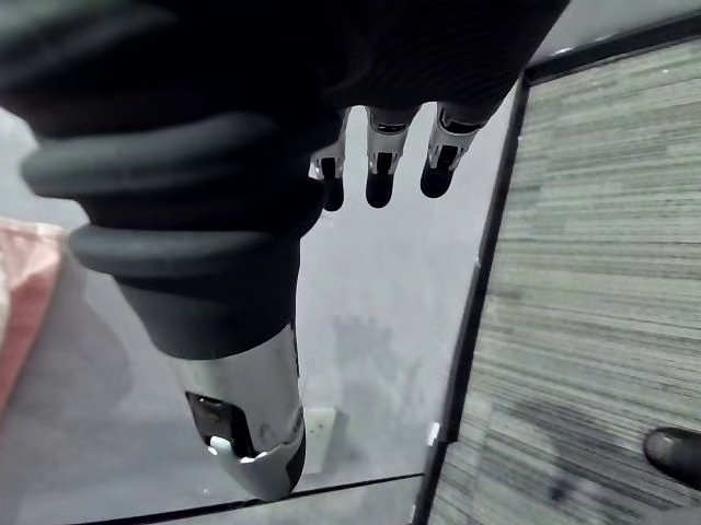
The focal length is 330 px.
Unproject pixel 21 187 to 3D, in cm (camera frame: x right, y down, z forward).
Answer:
(-23.8, -6.5, 24.3)

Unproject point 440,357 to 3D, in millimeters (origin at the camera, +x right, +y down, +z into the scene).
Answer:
(201, 166, 667)

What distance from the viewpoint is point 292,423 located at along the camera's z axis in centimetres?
8.5

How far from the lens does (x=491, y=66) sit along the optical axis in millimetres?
74

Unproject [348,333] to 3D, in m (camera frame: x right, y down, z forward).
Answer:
(0.011, 0.086, 0.488)

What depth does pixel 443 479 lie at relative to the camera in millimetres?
700

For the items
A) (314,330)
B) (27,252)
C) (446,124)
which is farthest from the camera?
(314,330)

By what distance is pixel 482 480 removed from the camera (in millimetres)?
646

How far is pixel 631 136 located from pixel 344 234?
2.091 ft

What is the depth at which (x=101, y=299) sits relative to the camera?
0.279 metres

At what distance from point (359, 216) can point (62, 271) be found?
35.3cm

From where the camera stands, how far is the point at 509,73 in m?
0.081

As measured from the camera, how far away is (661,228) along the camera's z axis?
0.573 metres

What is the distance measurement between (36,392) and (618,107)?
1022 mm

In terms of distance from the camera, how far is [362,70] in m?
0.062

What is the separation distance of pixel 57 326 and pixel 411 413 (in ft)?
1.754

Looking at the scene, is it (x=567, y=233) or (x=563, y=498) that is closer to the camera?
(x=563, y=498)

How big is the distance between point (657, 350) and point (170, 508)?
2.350 ft

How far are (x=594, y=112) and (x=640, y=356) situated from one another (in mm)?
526

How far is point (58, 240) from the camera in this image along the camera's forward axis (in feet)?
0.848

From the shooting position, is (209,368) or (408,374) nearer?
(209,368)

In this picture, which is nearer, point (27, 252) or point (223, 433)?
point (223, 433)

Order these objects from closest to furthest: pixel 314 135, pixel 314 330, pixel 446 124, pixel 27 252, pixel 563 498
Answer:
pixel 314 135, pixel 446 124, pixel 27 252, pixel 314 330, pixel 563 498
